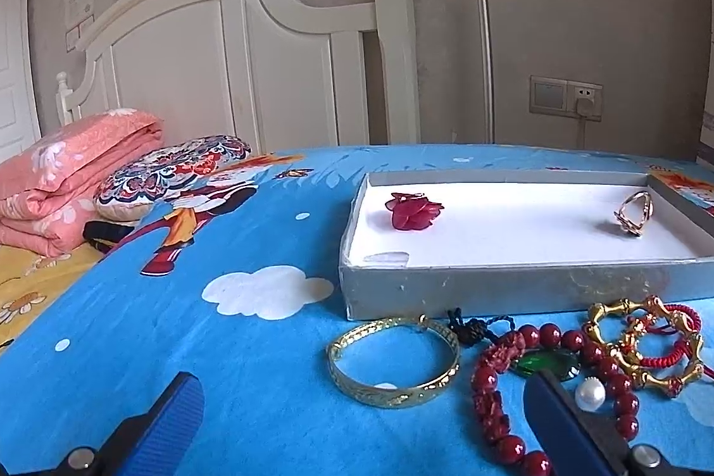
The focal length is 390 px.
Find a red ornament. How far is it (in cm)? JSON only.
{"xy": [413, 211], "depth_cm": 29.4}
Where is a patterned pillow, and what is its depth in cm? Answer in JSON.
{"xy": [131, 191], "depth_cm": 65.1}
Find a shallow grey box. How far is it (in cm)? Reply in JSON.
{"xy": [521, 288], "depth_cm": 19.6}
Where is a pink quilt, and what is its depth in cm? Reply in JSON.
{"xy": [36, 199], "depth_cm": 75.0}
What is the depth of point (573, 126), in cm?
78.0
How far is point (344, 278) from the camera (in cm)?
20.3
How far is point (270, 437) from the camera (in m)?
0.15
